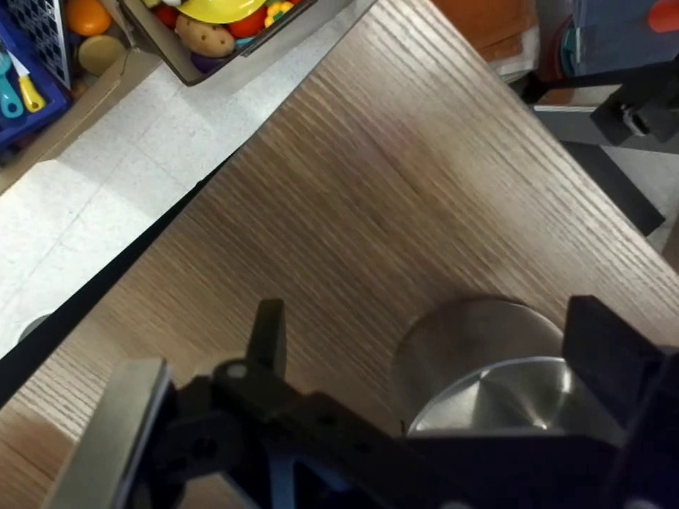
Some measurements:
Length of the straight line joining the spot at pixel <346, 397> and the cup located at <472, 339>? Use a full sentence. A string stretched from the spot at pixel <346, 397> to the cup located at <472, 339> would measure 8 centimeters.
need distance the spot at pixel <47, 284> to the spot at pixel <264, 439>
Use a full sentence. Between the spot at pixel <47, 284> and the spot at pixel <264, 439>, the distance is 106 centimeters.
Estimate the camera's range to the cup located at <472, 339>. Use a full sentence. The picture puts the cup located at <472, 339> at a depth of 21 centimeters.
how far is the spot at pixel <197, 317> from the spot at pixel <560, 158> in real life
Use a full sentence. distance from the spot at pixel <560, 158> to the spot at pixel <197, 317> is roughly 18 centimeters
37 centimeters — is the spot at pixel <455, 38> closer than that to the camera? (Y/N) Y
